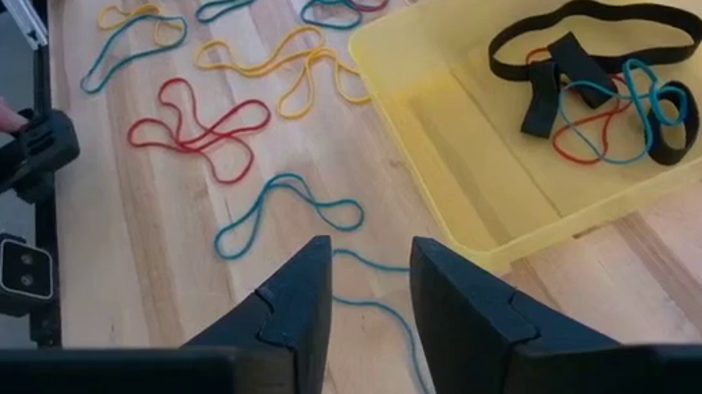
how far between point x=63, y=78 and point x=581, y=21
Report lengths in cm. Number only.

51.0

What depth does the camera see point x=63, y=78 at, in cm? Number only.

46.4

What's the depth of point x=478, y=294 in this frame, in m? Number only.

0.076

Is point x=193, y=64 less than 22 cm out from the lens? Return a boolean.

False

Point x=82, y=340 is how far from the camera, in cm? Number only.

32.5

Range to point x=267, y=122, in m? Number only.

0.377

